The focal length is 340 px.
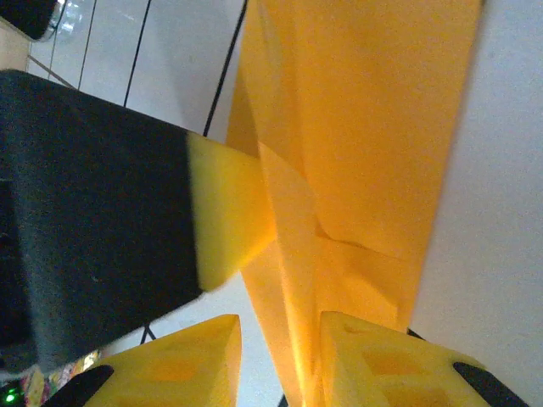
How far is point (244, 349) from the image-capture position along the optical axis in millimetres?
148

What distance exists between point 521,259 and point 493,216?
0.01 m

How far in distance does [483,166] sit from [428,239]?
0.03 m

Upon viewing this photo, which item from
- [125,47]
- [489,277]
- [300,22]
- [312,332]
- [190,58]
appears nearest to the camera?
[489,277]

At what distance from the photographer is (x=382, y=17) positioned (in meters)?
0.11

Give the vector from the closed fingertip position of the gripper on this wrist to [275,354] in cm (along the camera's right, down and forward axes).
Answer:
(0.0, 2.5, 4.0)

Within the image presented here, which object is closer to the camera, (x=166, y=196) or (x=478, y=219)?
(x=166, y=196)

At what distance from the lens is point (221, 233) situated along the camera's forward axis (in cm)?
7.5

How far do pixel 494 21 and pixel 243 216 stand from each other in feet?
0.28

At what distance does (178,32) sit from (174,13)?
14mm

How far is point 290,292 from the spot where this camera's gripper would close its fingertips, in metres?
0.02

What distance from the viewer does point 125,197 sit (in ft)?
0.21

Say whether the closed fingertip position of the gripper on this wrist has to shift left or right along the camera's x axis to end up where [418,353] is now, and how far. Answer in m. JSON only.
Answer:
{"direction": "right", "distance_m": 0.027}

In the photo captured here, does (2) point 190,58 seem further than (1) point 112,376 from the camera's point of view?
Yes

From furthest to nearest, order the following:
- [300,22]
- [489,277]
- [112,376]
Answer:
[300,22], [489,277], [112,376]

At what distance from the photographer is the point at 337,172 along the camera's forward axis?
11.8 cm

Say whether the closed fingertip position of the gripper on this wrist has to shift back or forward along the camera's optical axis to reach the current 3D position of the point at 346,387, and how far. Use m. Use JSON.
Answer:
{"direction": "back", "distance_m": 0.032}

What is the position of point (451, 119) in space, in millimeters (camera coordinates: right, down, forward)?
(51, -25, 95)

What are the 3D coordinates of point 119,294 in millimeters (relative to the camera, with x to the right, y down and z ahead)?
(-30, 17, 66)

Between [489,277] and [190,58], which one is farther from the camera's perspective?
[190,58]

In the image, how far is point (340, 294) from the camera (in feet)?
0.38

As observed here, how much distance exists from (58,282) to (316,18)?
12.2cm

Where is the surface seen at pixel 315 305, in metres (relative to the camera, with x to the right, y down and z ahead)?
(0.015, 0.034, 0.115)

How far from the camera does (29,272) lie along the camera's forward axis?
0.06 meters

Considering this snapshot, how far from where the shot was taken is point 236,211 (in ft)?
0.26

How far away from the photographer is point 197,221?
7.1 centimetres

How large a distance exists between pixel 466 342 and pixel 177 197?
85mm
